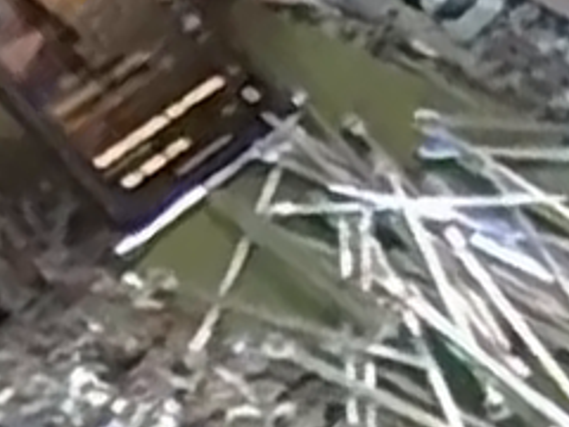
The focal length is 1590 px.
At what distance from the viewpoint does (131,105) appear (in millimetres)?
489

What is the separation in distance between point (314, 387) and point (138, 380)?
0.047m

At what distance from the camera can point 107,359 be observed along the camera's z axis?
0.430 metres

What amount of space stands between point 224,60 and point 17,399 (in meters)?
0.145

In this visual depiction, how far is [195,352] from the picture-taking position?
431 mm

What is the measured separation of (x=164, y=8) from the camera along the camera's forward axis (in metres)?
0.508

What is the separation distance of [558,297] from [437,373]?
0.044m

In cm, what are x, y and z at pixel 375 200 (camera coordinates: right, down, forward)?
(2.7, -0.4, 46.8)

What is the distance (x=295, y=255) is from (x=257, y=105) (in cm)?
6.7

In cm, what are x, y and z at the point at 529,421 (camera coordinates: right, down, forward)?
(6.4, 5.4, 41.2)

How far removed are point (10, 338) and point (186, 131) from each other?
3.67 inches

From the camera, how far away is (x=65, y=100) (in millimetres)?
481

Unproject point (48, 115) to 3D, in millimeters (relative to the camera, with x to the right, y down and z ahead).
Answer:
(-70, -29, 474)

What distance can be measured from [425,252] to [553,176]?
5.7 centimetres

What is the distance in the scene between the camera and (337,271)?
45.3cm

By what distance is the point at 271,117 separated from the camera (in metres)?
0.507

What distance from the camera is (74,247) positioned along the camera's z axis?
1.530 feet

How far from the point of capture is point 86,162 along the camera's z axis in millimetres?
473
